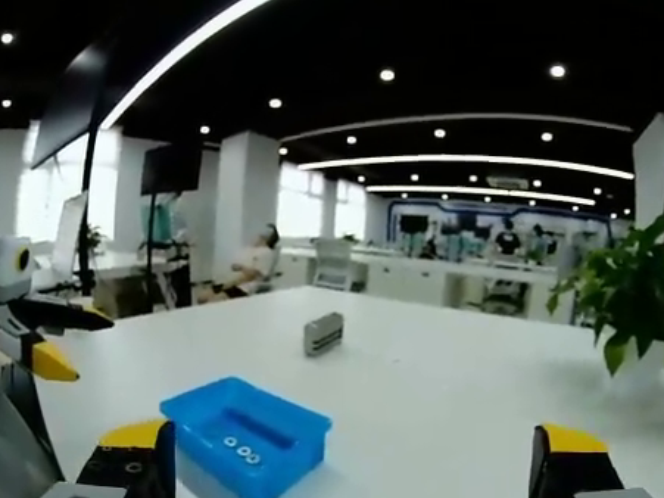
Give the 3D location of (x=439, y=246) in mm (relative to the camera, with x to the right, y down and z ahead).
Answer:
(1935, -59, 5393)

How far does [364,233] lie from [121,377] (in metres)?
5.473

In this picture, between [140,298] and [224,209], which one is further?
[224,209]

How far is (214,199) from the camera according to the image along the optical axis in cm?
488.4

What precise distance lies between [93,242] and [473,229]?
18.346ft

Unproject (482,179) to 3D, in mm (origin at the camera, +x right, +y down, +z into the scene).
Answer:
(2685, -1321, 5078)

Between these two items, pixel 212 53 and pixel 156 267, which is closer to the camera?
pixel 156 267

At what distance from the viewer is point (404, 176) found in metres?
5.666

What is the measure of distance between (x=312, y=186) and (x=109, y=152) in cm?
368.2

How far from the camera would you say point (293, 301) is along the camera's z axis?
1.095 m

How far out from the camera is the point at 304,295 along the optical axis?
1.218m

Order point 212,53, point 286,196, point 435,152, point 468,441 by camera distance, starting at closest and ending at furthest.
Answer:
point 468,441, point 212,53, point 435,152, point 286,196

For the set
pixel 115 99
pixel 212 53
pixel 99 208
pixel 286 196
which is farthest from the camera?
pixel 286 196

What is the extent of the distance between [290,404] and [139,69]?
3716mm

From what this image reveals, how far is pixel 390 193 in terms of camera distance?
580.5 centimetres

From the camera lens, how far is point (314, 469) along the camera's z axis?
27.1 cm

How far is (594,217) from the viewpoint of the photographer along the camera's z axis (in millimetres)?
3982

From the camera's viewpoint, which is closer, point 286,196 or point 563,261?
point 563,261

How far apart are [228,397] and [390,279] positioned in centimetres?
260.7

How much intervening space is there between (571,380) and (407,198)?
542.5 centimetres

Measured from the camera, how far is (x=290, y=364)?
0.554m

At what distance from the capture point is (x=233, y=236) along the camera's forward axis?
166.37 inches

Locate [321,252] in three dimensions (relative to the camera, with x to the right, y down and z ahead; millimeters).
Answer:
(-113, 41, 3408)
